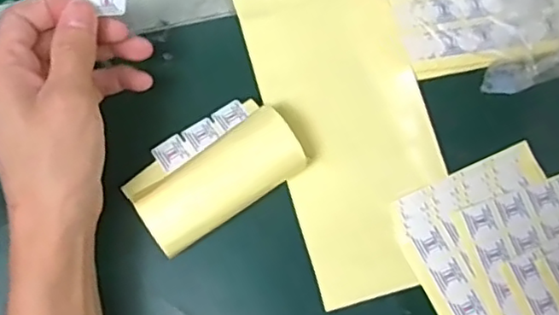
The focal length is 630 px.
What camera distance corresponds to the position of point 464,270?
14.89 inches

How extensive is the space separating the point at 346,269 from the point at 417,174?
73mm

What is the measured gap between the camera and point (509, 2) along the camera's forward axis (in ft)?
1.289

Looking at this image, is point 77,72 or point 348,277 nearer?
point 77,72

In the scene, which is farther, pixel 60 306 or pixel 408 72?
pixel 408 72

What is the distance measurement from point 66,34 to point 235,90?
0.382 ft

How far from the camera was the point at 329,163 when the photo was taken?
38.6 cm

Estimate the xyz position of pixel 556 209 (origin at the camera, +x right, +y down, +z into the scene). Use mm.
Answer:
(165, 31, 389)

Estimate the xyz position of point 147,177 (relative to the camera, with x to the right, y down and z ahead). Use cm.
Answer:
(-7.8, 1.2, 36.4)

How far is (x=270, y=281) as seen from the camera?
37.5 centimetres

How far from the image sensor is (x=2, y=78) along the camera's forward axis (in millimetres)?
288

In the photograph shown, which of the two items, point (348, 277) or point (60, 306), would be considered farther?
point (348, 277)

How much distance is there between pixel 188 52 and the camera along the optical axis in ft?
1.291

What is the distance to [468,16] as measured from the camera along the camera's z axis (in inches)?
15.68

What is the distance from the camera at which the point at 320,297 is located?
0.374 meters

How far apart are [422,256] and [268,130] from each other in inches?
4.69

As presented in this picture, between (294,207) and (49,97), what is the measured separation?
0.161 metres

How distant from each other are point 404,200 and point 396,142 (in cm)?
3.5

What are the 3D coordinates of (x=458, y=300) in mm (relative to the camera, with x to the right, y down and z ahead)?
(104, 83, 375)

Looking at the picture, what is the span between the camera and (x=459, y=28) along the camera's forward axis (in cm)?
39.5

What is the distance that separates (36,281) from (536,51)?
0.315m
